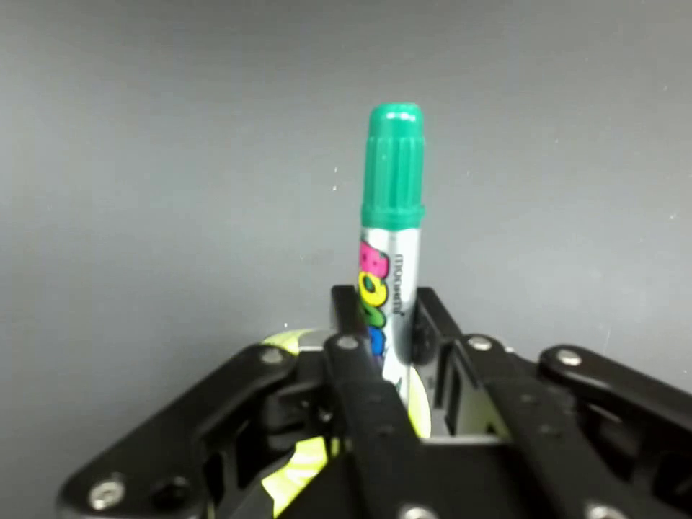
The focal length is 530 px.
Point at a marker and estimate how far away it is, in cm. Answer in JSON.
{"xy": [392, 193], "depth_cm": 14.9}
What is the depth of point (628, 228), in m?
0.389
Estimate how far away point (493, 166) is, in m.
0.372
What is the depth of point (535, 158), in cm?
38.0
